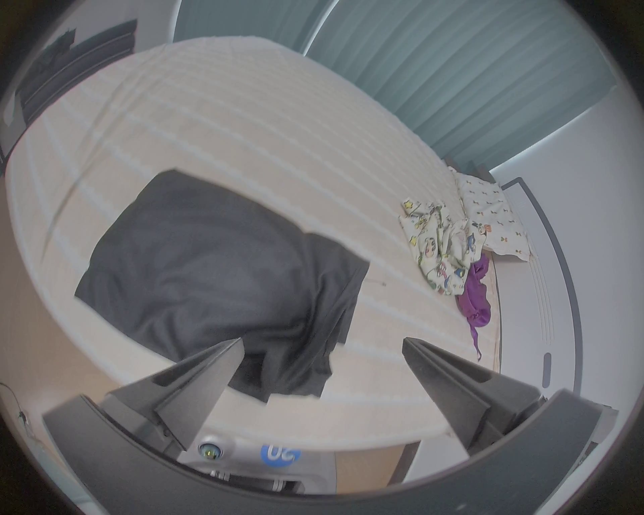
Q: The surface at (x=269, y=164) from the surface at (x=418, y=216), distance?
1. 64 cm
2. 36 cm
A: 2
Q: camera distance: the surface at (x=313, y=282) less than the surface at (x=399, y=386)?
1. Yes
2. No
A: 1
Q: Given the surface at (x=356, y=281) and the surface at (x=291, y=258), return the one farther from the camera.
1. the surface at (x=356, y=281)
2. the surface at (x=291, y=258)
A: 1
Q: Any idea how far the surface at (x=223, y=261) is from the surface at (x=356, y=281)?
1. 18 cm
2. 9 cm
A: 1
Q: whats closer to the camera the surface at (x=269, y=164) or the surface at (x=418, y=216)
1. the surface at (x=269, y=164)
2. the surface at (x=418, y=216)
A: 1
